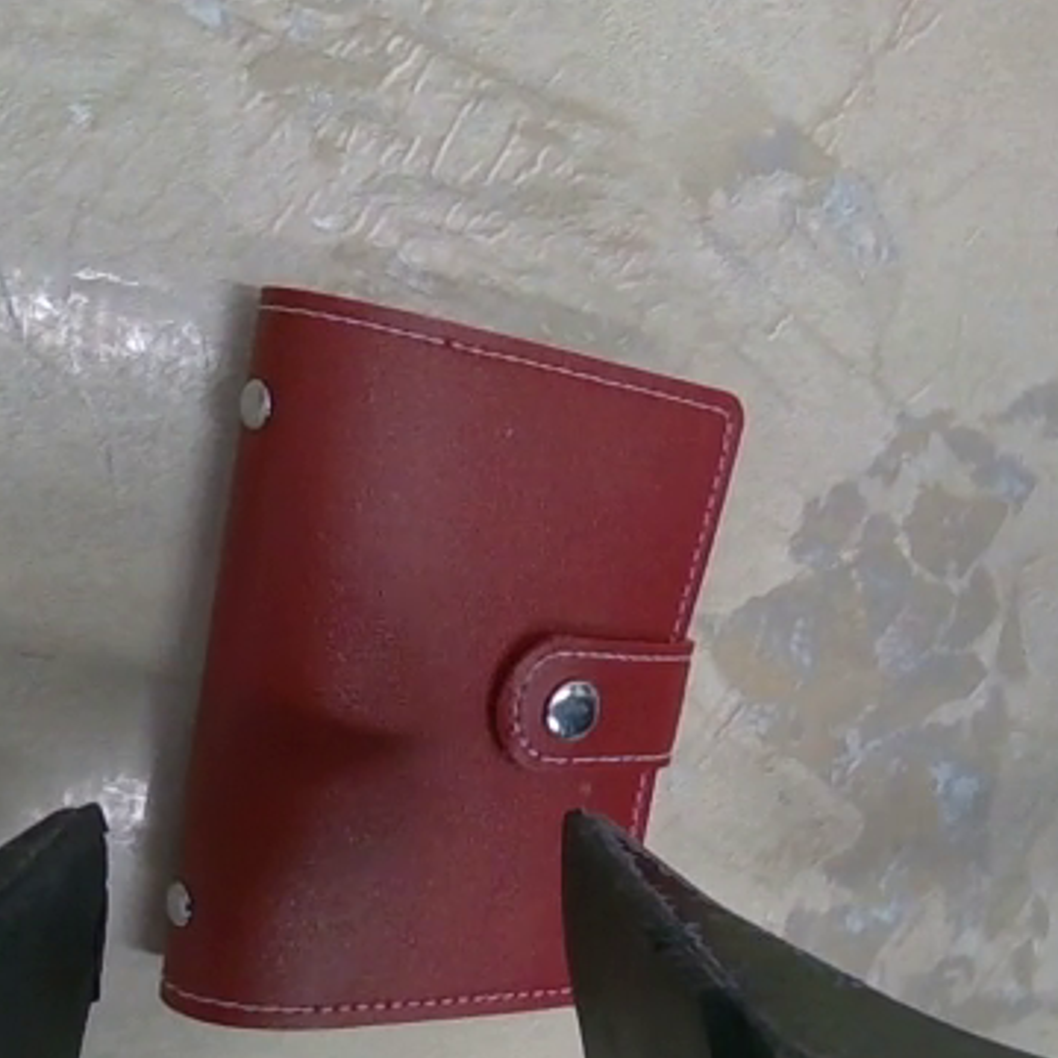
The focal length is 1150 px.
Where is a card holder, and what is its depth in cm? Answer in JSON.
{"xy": [468, 536], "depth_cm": 16.3}
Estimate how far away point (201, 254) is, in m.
0.154
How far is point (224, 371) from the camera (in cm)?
16.0
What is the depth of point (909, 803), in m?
0.255
